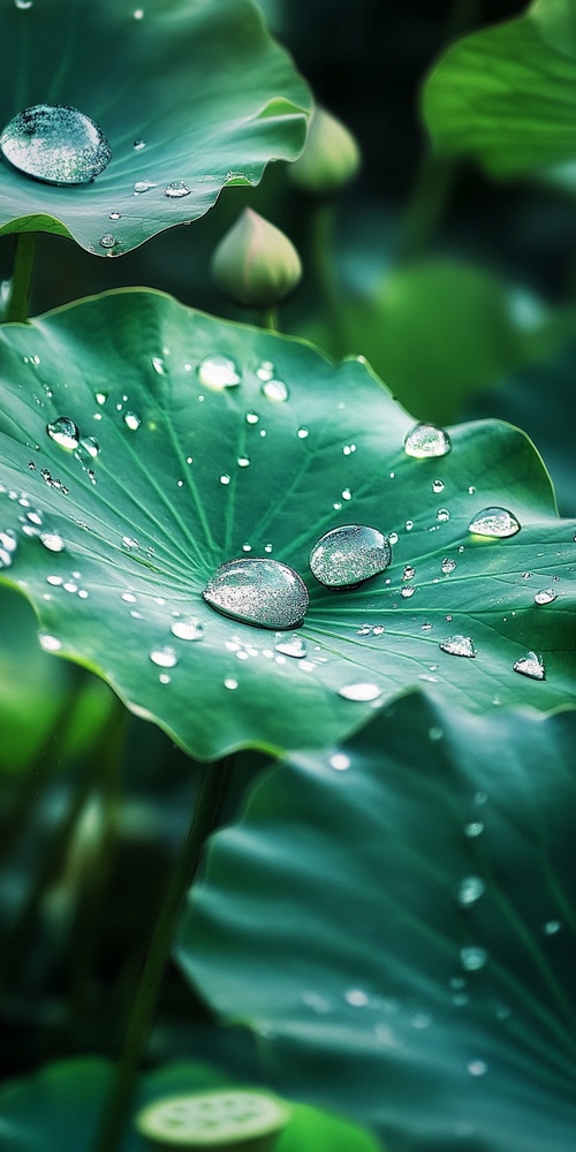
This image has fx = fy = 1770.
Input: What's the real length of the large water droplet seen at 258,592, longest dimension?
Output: 3.4 cm.
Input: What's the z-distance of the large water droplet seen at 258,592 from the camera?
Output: 58.6 cm.
